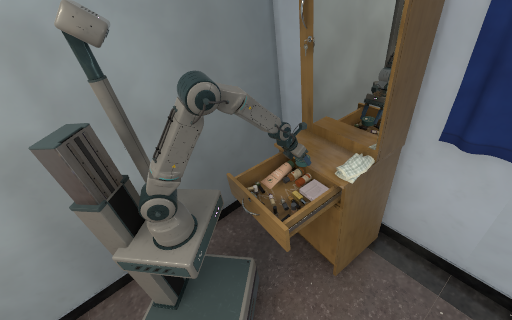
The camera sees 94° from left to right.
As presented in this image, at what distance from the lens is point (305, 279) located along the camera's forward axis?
4.676 ft

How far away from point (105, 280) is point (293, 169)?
1.330m

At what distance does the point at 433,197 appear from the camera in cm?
120.8

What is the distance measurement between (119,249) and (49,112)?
2.107 ft

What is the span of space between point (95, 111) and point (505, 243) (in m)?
1.920

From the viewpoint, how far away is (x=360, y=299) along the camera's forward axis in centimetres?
129.9

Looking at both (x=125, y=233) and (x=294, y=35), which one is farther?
(x=294, y=35)

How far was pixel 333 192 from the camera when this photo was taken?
100.2cm

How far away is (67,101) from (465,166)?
5.648 feet

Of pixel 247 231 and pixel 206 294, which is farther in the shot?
pixel 247 231

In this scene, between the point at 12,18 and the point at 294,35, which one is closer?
the point at 12,18

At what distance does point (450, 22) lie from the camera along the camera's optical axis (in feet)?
2.787

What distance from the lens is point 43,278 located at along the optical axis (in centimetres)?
122.2

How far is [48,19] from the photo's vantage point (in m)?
0.870

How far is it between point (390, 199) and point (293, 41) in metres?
1.116

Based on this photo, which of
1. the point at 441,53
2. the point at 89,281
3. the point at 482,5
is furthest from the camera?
the point at 89,281

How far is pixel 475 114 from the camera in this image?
87.7cm

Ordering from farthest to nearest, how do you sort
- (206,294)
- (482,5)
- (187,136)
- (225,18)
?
(225,18) > (206,294) > (482,5) > (187,136)

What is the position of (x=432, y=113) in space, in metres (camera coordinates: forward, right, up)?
(1.032, 0.767, 0.202)

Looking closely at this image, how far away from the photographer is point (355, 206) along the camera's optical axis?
1127 mm

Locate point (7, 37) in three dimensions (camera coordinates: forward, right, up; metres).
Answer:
(0.826, -0.864, 0.426)

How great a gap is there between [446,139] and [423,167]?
210 millimetres

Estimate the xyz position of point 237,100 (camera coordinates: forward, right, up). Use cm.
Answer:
(67.8, -5.3, 17.0)
